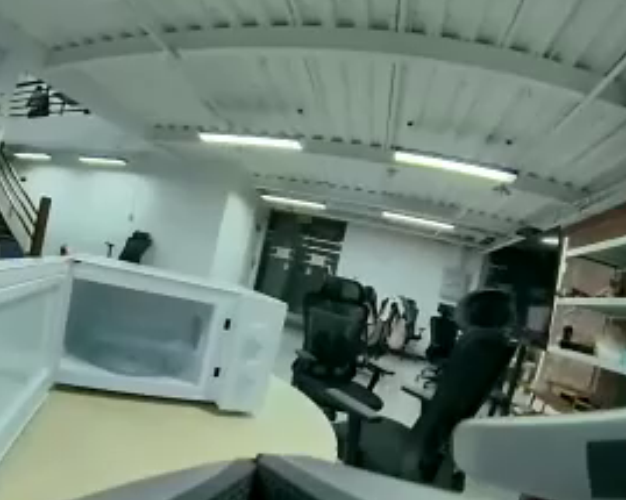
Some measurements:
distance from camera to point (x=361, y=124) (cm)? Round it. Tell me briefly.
Point (x=361, y=124) is at a depth of 391 centimetres.

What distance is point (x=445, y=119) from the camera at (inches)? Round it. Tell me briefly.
From the lens, point (x=445, y=119) is about 135 inches away.

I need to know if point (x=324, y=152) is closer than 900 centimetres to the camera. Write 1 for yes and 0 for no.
1

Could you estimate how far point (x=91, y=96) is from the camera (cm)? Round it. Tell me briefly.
The depth of point (x=91, y=96) is 356 centimetres.

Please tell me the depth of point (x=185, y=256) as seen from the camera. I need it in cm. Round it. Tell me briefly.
The depth of point (x=185, y=256) is 473 centimetres.

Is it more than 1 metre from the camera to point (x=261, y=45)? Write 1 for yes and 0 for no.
1

